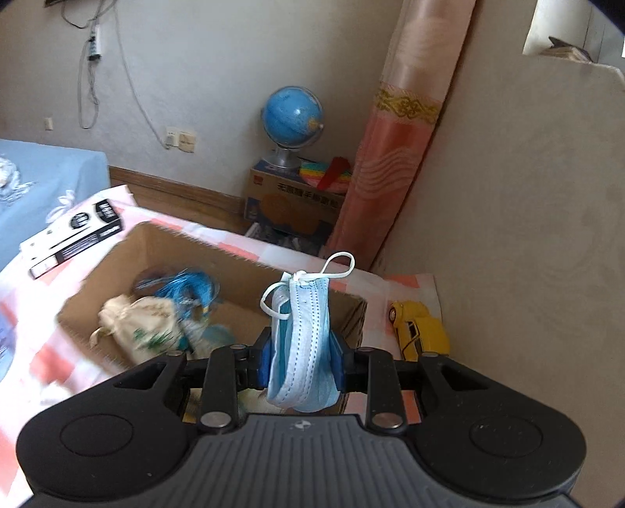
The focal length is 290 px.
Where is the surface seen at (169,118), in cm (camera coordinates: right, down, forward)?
(-60.1, -66.9, 107.0)

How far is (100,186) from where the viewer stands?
2.242ft

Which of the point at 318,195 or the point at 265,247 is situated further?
the point at 318,195

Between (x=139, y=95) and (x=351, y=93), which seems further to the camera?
(x=139, y=95)

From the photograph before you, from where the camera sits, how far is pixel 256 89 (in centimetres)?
94.5

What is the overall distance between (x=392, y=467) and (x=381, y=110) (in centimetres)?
66.6

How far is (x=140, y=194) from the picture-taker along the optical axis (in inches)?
50.42

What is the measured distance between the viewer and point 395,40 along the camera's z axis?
0.48 m

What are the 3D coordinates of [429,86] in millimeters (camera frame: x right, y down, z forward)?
(273, -399, 503)

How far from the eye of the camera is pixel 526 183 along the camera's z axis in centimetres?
23.0

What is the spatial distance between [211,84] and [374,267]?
3.075 ft

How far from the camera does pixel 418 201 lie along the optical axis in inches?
23.66

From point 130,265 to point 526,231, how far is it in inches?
15.36

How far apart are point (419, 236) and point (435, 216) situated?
0.07 meters

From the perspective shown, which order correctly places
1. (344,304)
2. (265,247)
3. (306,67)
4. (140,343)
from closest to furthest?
(140,343) < (344,304) < (265,247) < (306,67)

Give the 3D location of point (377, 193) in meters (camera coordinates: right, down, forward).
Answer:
(0.181, -0.188, 0.698)

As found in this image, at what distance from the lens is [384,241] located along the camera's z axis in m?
0.81

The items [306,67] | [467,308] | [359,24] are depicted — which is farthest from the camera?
[306,67]

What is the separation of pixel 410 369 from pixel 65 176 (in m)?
0.87

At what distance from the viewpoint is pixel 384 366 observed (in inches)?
3.31

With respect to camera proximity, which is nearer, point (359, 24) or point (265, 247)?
point (265, 247)

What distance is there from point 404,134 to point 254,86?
66.6cm

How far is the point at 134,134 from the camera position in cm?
114.2
